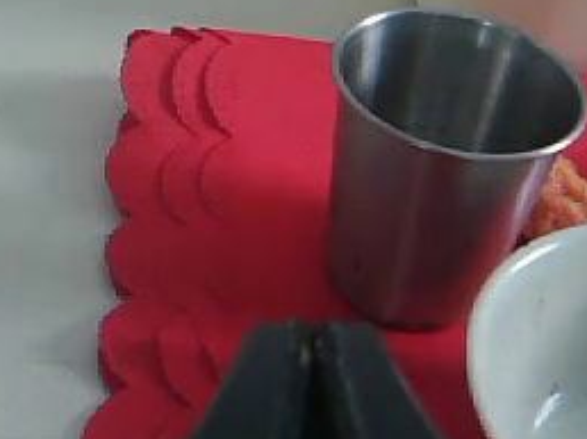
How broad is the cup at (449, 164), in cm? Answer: From the image, the width of the cup at (449, 164) is estimated at 6.0 centimeters.
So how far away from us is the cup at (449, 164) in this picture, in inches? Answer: The z-distance from the camera to the cup at (449, 164) is 11.6 inches.
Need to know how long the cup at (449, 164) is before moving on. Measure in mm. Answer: Judging from the image, the cup at (449, 164) is about 95 millimeters long.
